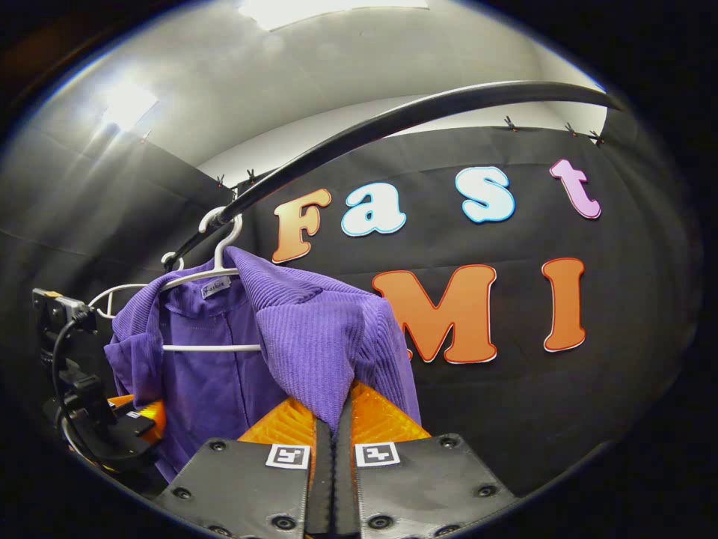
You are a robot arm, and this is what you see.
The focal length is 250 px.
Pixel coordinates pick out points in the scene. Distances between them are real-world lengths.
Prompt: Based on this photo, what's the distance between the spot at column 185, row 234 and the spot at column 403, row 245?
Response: Looks like 973 millimetres.

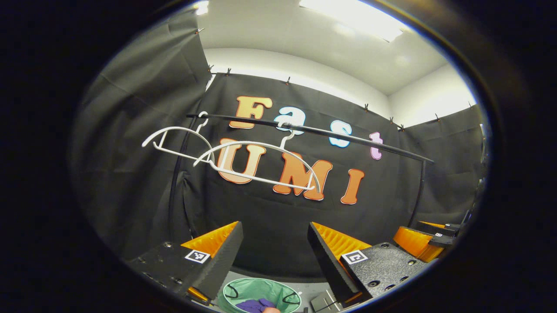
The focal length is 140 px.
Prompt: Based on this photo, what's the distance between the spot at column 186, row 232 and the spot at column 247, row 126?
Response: Looks like 1052 millimetres.

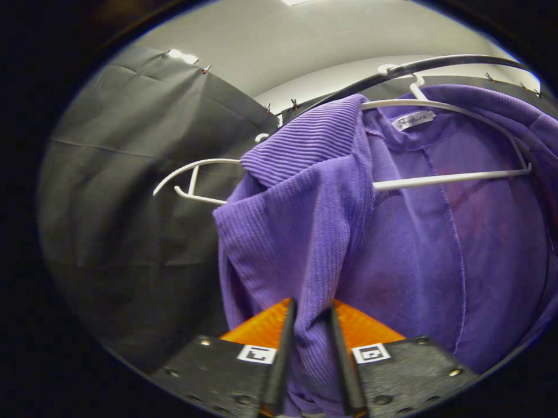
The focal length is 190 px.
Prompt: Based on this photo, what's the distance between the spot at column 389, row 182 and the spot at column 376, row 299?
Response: Looks like 106 millimetres.

